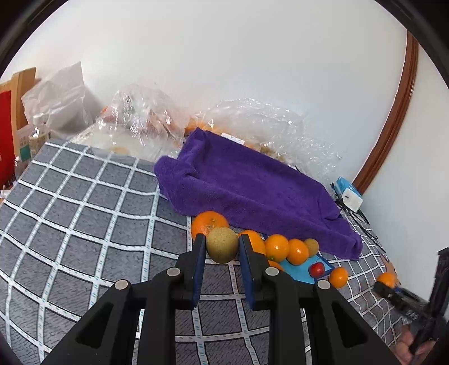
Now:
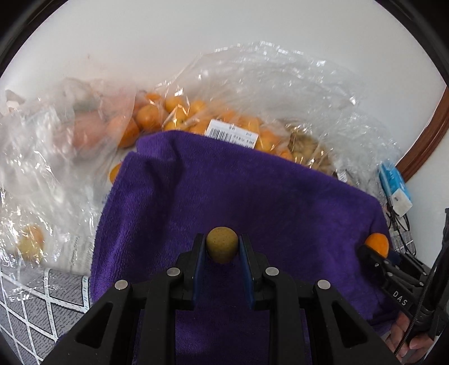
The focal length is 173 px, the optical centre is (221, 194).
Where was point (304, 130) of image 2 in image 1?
[269, 145]
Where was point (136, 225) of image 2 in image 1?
[200, 147]
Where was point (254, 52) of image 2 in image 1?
[246, 103]
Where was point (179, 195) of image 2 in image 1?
[210, 154]
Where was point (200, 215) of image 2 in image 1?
[219, 162]
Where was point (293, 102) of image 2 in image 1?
[263, 131]
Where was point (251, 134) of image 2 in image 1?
[241, 140]
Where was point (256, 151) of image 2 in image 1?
[243, 145]
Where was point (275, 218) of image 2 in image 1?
[253, 173]
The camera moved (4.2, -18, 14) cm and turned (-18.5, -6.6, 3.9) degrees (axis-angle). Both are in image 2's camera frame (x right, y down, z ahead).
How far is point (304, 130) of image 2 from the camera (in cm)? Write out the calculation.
Match in image 1: (269, 145)
Lens distortion: too large to triangulate
Estimated depth ≈ 22.1 cm
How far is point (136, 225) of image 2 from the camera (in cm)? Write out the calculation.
Match in image 1: (200, 147)
Lens distortion: too large to triangulate
Estimated depth ≈ 10.0 cm
